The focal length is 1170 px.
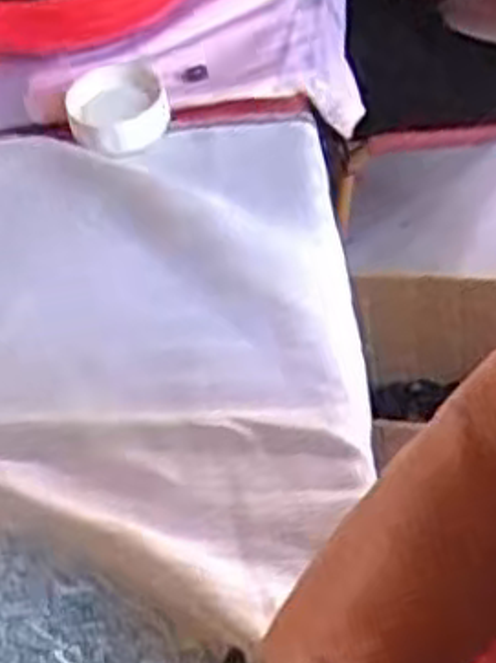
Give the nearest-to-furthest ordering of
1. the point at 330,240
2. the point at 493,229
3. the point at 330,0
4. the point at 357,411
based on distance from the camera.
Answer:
the point at 357,411
the point at 330,240
the point at 330,0
the point at 493,229

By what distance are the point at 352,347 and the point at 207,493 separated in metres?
0.112

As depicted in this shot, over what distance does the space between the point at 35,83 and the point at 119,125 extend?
118 mm

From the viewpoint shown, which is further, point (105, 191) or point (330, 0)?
point (330, 0)

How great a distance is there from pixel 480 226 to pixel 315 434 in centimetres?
93.7

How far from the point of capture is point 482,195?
1432 millimetres

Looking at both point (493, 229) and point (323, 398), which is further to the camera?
point (493, 229)

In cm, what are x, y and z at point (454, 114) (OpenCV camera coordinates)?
(19.3, -20.2, 108.2)

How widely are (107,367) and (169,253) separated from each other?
8.2 centimetres

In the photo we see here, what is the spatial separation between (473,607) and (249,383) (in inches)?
7.89

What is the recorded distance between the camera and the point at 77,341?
604 millimetres

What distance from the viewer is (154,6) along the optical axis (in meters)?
0.816

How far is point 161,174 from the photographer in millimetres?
695

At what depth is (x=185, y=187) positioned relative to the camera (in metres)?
0.684

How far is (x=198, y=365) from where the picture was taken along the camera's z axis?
588 mm

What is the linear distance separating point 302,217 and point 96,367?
15.9cm

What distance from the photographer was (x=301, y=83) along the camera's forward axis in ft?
2.559

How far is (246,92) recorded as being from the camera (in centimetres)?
77.2

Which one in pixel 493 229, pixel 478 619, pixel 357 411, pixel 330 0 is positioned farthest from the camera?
pixel 493 229

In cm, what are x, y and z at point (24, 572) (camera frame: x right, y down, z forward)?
(-9.4, 10.1, 50.3)

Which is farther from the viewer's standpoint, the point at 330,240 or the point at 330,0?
the point at 330,0

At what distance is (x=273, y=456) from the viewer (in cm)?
54.0

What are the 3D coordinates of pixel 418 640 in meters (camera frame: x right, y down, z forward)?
(0.056, 0.101, 0.387)
